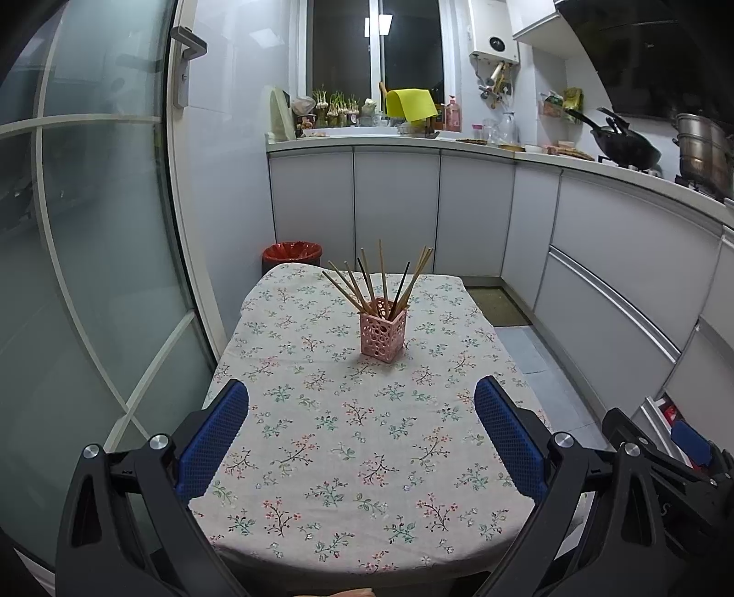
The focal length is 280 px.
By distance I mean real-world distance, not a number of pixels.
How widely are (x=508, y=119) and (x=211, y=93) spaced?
1710mm

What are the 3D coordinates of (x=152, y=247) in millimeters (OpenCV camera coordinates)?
(-341, -91, 358)

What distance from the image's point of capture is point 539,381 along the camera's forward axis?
2.894 ft

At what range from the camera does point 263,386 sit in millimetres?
496

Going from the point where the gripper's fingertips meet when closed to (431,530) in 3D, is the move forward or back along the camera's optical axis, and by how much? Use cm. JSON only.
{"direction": "forward", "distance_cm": 13.0}

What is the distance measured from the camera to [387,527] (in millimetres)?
271

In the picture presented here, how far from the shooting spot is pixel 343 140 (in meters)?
1.12

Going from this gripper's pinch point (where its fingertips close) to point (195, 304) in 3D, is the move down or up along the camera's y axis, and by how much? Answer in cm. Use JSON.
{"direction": "up", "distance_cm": 3.4}

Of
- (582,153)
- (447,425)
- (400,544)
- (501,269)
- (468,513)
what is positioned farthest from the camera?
(501,269)

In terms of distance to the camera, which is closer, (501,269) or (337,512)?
(337,512)

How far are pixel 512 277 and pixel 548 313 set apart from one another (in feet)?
1.23

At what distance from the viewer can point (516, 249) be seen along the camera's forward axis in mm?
1263

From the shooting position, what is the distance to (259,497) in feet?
0.99

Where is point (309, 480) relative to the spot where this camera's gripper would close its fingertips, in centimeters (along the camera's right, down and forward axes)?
(-7.5, 21.0, 20.4)

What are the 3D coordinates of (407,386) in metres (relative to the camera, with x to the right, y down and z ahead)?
(0.081, 0.152, 0.499)

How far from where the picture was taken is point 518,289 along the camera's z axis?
4.184ft

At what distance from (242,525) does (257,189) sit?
1.17 meters

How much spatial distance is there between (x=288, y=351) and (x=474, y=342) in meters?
0.41

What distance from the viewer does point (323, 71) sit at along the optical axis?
1455 millimetres

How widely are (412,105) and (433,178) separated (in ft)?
1.56

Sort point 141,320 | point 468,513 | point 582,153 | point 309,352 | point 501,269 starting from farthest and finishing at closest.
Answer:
point 501,269 → point 582,153 → point 309,352 → point 141,320 → point 468,513

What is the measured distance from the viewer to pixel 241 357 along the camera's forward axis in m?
0.56

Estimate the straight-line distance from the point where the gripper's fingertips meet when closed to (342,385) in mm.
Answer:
394

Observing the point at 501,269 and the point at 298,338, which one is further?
the point at 501,269

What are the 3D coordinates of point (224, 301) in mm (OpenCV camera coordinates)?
(-448, -8, 838)

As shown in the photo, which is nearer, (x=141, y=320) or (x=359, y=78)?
(x=141, y=320)

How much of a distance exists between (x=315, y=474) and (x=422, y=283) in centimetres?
64.4
